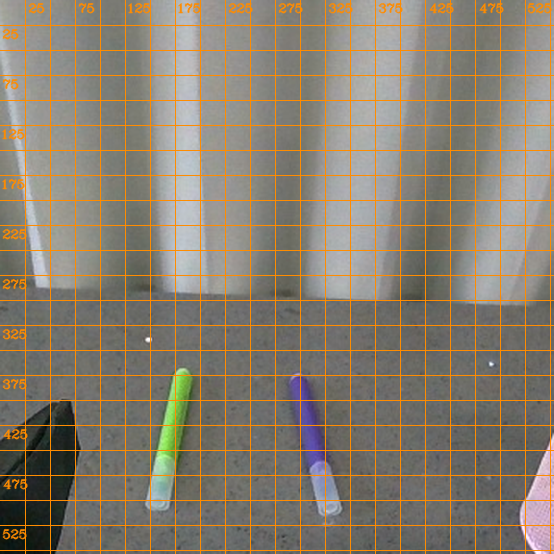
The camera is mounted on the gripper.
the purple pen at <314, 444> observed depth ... 0.47 m
